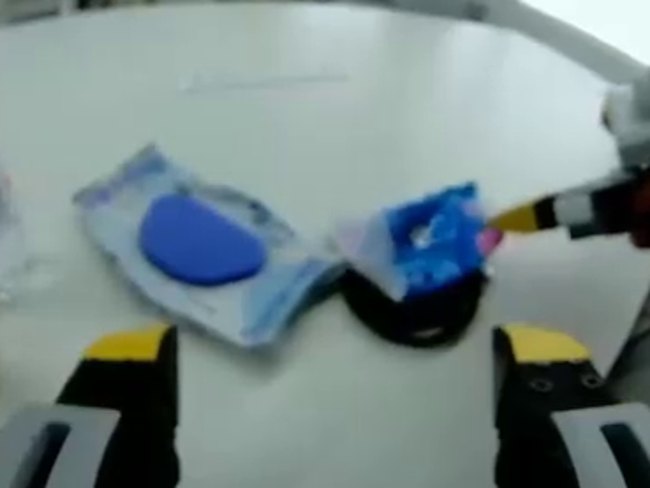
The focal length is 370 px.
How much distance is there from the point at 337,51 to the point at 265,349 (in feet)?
2.09

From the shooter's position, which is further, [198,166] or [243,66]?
[243,66]

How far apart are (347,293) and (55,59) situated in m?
0.64

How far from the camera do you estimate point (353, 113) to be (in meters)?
0.49

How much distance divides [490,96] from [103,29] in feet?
2.78

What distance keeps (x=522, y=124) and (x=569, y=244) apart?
33.6 centimetres

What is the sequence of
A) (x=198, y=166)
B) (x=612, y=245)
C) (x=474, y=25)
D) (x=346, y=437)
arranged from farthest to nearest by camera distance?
(x=474, y=25) > (x=612, y=245) > (x=198, y=166) > (x=346, y=437)

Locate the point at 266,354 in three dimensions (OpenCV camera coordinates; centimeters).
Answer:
(-3.6, 7.1, 23.0)

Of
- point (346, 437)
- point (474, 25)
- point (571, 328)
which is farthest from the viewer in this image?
point (474, 25)

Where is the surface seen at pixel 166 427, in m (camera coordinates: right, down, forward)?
(-0.040, 0.049, 0.082)

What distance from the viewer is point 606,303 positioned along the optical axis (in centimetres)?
30.3

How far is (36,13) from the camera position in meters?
1.40

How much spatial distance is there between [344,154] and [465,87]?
1.432ft

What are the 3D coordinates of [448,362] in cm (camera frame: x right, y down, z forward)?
(8.5, 8.6, 24.6)

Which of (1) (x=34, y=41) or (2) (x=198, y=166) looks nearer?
(2) (x=198, y=166)

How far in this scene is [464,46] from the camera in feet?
3.23

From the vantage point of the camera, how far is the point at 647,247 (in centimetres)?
20.7

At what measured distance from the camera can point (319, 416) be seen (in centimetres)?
20.7

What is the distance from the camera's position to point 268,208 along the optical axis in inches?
12.20

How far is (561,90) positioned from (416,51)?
500mm

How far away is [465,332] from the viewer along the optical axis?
0.873 ft

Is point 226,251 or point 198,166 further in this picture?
point 198,166

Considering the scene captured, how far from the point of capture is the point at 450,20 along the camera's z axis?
1.38 meters
